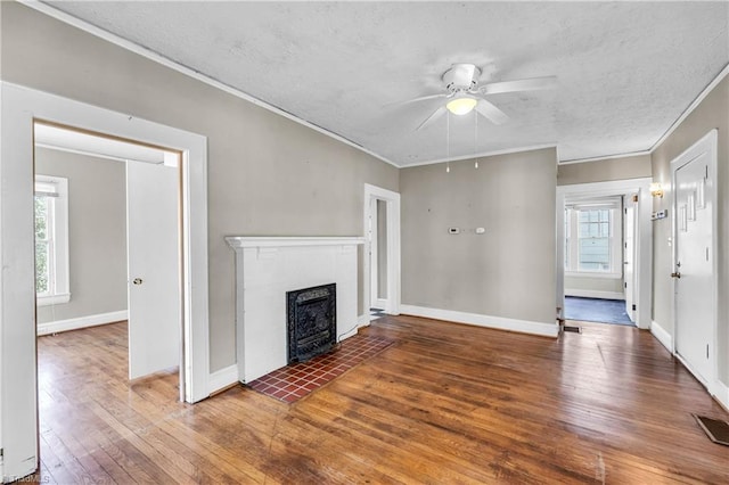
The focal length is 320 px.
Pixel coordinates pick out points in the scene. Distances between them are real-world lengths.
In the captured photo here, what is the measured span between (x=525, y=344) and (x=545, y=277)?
101cm

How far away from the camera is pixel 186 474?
1.82m

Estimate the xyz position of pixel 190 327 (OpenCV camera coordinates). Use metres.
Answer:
(-1.40, 0.69, 2.57)

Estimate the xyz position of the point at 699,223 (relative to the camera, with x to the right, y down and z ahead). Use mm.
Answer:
(3151, -177, 2990)

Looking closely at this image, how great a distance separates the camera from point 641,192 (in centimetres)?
480

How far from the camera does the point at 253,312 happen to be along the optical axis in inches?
117

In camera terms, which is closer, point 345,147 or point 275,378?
point 275,378

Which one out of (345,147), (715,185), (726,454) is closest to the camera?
(726,454)

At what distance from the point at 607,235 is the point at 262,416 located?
8226 millimetres

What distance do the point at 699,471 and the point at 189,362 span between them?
3.45 m

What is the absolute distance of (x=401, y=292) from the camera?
571cm

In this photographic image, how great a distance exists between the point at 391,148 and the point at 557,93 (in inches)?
88.6

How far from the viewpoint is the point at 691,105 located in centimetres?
312

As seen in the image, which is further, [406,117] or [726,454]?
[406,117]

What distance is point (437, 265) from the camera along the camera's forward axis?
5359mm

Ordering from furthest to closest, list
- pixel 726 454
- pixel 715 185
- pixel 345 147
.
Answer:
pixel 345 147
pixel 715 185
pixel 726 454

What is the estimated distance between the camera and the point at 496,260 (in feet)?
15.9

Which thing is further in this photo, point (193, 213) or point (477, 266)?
point (477, 266)

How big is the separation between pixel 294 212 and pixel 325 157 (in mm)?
906

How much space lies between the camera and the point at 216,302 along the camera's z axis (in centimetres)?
276

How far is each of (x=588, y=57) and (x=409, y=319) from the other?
411cm

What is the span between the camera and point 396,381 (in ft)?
9.80

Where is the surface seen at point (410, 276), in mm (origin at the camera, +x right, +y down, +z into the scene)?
(817, 595, 5641)
